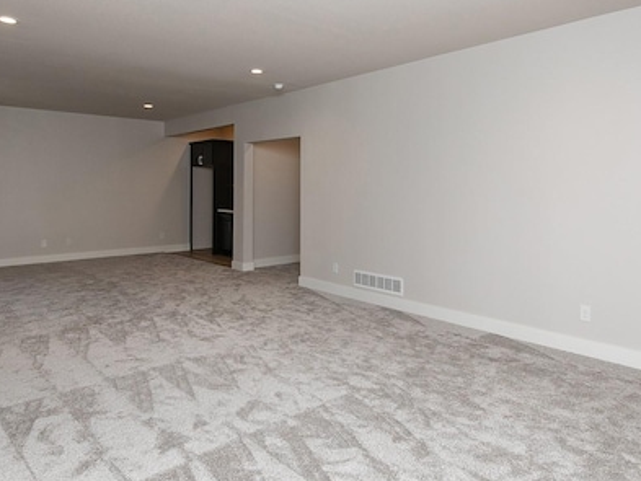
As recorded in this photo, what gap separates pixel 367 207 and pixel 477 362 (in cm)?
245

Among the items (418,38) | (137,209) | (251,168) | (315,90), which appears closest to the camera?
(418,38)

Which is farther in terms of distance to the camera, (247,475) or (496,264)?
(496,264)

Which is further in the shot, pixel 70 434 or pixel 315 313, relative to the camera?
pixel 315 313

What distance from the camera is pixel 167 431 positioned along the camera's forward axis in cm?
276

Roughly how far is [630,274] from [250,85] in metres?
4.71

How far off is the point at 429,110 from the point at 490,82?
2.32 ft

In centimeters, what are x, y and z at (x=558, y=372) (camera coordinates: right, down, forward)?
(169, 93, 353)

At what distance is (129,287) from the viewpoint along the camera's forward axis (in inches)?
261

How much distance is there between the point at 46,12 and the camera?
12.2 feet

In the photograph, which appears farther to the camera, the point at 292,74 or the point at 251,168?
the point at 251,168

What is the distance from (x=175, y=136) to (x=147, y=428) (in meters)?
7.88

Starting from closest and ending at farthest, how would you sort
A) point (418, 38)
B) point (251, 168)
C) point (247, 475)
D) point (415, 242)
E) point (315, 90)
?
1. point (247, 475)
2. point (418, 38)
3. point (415, 242)
4. point (315, 90)
5. point (251, 168)

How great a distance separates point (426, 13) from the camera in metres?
3.60

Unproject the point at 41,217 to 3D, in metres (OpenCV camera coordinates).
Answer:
(-4.73, -0.41, 8.74)

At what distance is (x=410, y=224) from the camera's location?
17.2 feet

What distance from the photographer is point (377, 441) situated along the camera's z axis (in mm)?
2611

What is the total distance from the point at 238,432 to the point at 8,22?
3.59 meters

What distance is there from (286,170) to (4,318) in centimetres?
461

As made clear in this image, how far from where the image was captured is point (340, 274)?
6.20 m

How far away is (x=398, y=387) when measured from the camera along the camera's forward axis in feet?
10.8

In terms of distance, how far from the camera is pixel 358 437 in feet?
8.69

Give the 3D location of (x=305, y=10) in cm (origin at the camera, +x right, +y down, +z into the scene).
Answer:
(-10, -171, 360)
